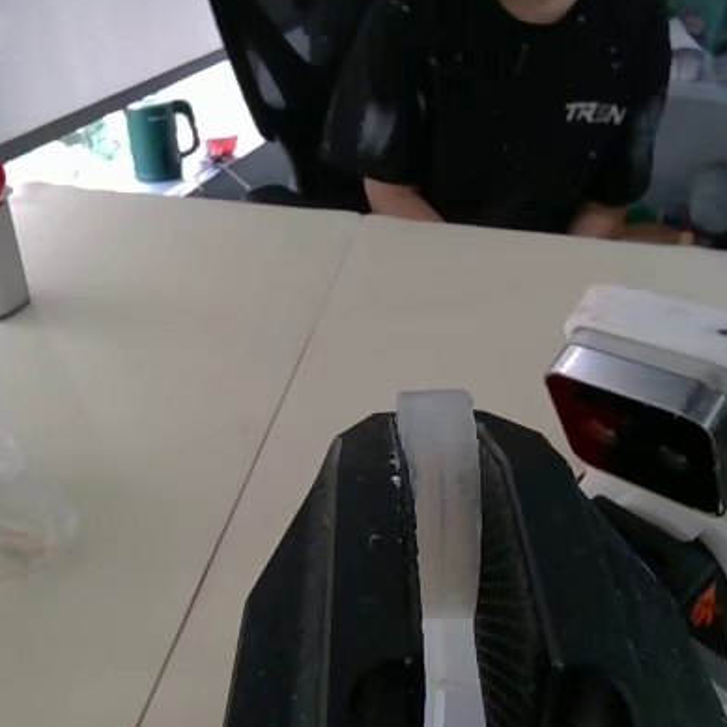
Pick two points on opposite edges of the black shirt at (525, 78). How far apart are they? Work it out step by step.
Real span: about 40.2 cm
Edges: (350, 58), (663, 94)
Apparent span = sqrt((663 - 350)^2 + (94 - 58)^2) = 315 px
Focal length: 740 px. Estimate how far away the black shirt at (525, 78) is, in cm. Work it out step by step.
Distance = focal length * real span / apparent span = 740 * 40.2 / 315 = 94.4 cm
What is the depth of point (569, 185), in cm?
96.6
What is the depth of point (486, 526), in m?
0.084
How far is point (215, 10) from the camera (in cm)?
111.1
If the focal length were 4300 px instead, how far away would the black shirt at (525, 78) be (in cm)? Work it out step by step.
Distance = focal length * real span / apparent span = 4300 * 40.2 / 315 = 548.8 cm
